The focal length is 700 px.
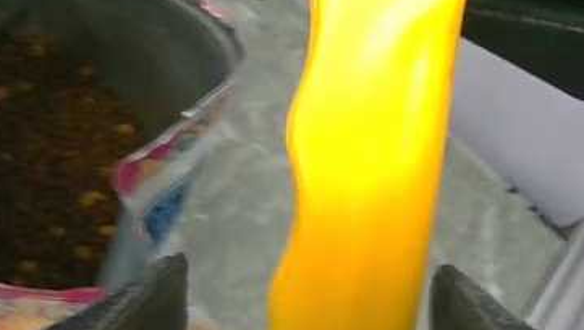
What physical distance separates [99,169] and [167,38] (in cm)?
12.3

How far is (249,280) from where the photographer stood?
23.14 inches

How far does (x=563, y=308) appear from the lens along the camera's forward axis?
0.67 m

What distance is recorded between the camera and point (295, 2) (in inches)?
29.63

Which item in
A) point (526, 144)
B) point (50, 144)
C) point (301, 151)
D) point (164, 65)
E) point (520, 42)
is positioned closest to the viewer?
point (301, 151)

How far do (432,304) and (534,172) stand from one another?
0.66 m

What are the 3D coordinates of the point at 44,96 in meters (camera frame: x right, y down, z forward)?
(-0.159, -0.044, 0.463)

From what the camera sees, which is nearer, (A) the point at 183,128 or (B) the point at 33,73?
(A) the point at 183,128

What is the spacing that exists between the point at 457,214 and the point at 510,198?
0.245 ft

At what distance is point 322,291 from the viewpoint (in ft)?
0.34

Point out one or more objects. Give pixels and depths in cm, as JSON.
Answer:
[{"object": "pet food", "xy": [0, 165], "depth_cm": 42.4}]

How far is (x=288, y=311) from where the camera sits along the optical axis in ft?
0.35

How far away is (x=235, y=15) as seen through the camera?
2.350 ft

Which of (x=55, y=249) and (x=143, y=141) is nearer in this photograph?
(x=55, y=249)

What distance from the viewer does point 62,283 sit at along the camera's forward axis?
1.316 ft

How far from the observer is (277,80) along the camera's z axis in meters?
0.69

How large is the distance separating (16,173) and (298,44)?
370 mm

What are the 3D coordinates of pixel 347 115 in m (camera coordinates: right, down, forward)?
(0.008, -0.007, 0.103)
